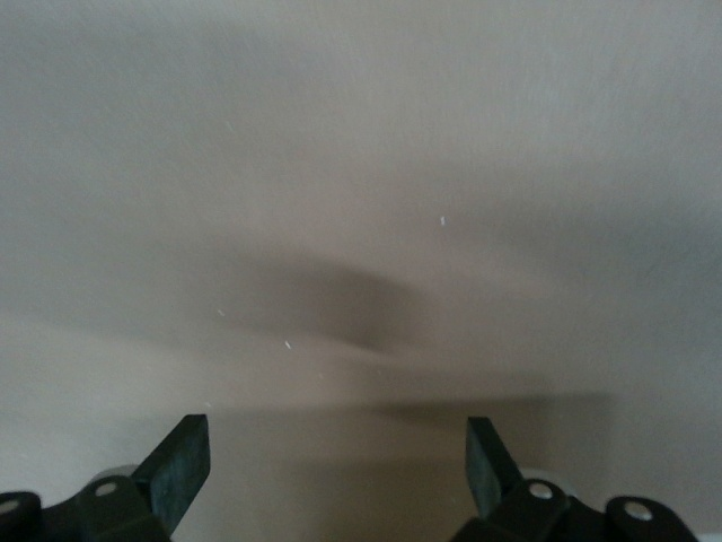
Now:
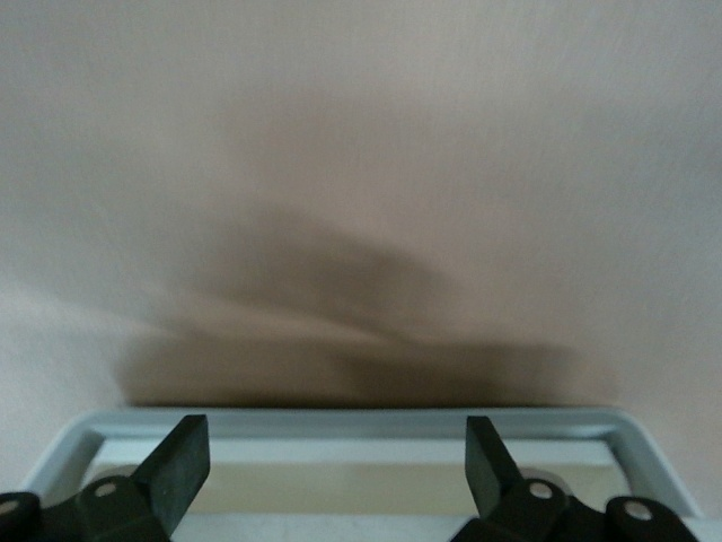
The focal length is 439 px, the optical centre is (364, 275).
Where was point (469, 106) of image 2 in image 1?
hidden
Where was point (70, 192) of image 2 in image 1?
[249, 498]
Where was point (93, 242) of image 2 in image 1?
[256, 523]
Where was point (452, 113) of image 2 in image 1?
hidden
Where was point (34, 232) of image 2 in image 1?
[218, 518]
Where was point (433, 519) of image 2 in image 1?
out of view
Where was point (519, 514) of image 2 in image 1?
on the gripper
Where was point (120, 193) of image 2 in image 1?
[282, 498]
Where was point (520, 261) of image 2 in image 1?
hidden
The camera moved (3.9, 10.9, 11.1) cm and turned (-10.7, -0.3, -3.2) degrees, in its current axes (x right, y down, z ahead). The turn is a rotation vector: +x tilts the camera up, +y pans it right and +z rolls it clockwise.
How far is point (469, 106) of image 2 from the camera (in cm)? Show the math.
Match in image 1: hidden, so can't triangulate
Depth ≈ 13.9 cm
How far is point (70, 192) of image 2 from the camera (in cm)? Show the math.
Match in image 1: (249, 498)
Lens distortion: small
Corrected for the turn = (249, 498) rotated by (10.7, 0.3, 3.2) degrees = (250, 397)
Disparity in y = 397 − 192 = 205 px
Pixels from centre = 397 − 275 = 122 px
Depth = (focal length × move down − pixels from centre × move ahead) / disparity = (439 × 10.9 − 122 × 11.1) / 205 = (4785.1 − 1354.2) / 205 = 3430.9 / 205 = 16.7 cm
